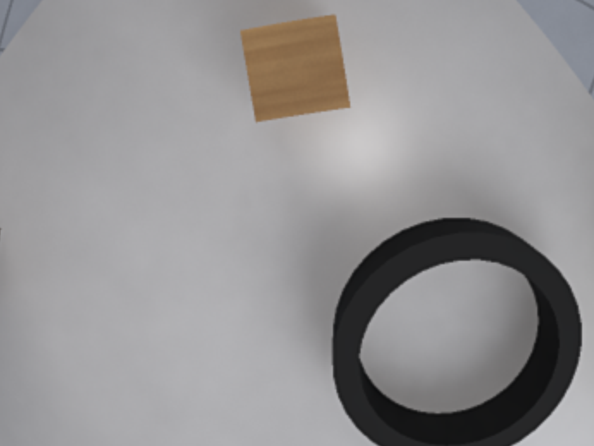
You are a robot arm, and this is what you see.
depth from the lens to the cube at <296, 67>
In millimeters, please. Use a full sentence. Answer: The camera is separated from the cube at <296, 67> by 156 millimeters.
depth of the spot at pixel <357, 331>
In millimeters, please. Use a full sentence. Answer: The camera is separated from the spot at pixel <357, 331> by 179 millimeters.
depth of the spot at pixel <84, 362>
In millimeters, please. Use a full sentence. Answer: The camera is separated from the spot at pixel <84, 362> by 217 millimeters.
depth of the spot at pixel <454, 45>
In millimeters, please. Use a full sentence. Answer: The camera is separated from the spot at pixel <454, 45> by 179 millimeters.
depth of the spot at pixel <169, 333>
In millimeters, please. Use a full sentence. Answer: The camera is separated from the spot at pixel <169, 333> by 211 millimeters.
